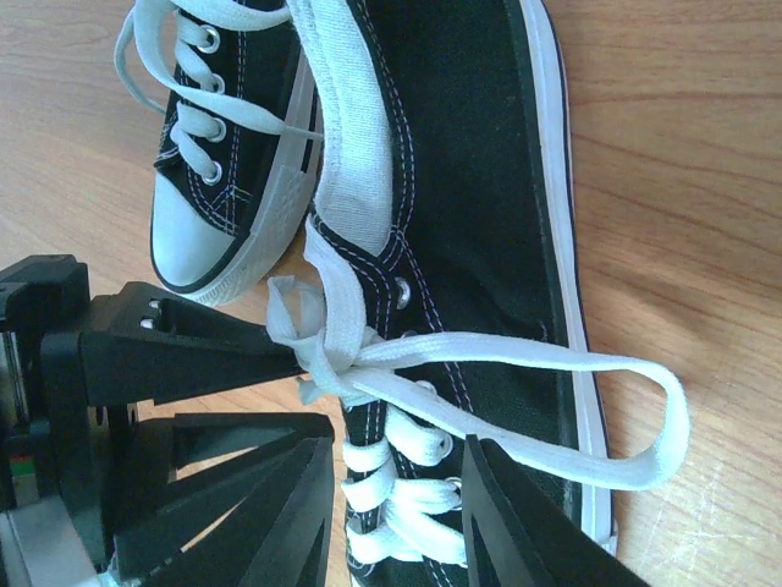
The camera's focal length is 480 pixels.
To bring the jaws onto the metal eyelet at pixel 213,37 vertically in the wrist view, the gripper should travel 81 mm up.
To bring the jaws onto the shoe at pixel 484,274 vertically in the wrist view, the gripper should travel 17 mm up.
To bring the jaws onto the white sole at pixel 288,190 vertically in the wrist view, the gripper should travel 24 mm up.
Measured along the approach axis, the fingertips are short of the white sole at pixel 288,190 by 124 mm.
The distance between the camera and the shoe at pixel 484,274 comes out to 137 mm.
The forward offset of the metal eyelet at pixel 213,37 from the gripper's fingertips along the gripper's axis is 130 mm.
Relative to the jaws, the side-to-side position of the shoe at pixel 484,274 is 24 mm right.
